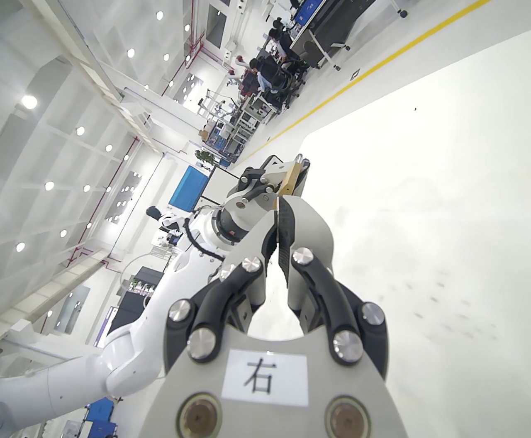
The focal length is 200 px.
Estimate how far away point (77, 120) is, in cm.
348.4
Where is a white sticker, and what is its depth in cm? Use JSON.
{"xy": [271, 378], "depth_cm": 5.6}
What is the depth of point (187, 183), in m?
2.194
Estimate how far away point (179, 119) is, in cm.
451.0
